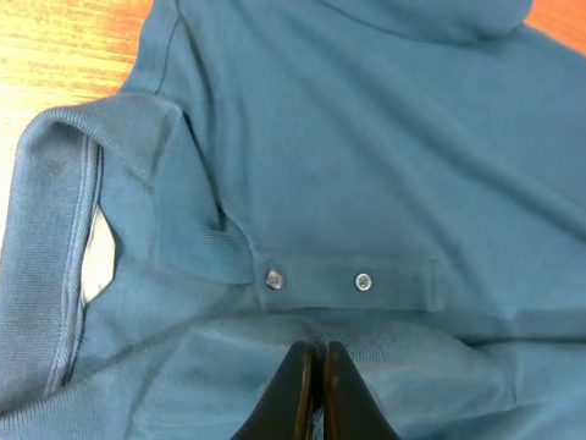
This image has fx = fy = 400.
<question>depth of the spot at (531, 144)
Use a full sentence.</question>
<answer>The camera sees the spot at (531, 144) at a depth of 12.6 inches.</answer>
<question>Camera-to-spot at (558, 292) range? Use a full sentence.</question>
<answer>The spot at (558, 292) appears at a camera distance of 12.3 inches.</answer>
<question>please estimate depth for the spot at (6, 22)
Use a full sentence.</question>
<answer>The depth of the spot at (6, 22) is 8.6 inches.</answer>
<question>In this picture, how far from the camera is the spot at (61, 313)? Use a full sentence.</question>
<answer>The camera depth at the spot at (61, 313) is 8.0 inches.</answer>
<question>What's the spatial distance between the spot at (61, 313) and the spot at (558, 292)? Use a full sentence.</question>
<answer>A string stretched from the spot at (61, 313) to the spot at (558, 292) would measure 13.9 inches.</answer>
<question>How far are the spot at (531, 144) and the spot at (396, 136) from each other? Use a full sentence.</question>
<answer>Taking depth into account, the spot at (531, 144) and the spot at (396, 136) are 5.2 inches apart.</answer>
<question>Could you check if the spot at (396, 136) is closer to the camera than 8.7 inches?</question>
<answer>No.</answer>
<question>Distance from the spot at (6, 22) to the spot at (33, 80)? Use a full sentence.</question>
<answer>The vector from the spot at (33, 80) to the spot at (6, 22) has a length of 1.3 inches.</answer>
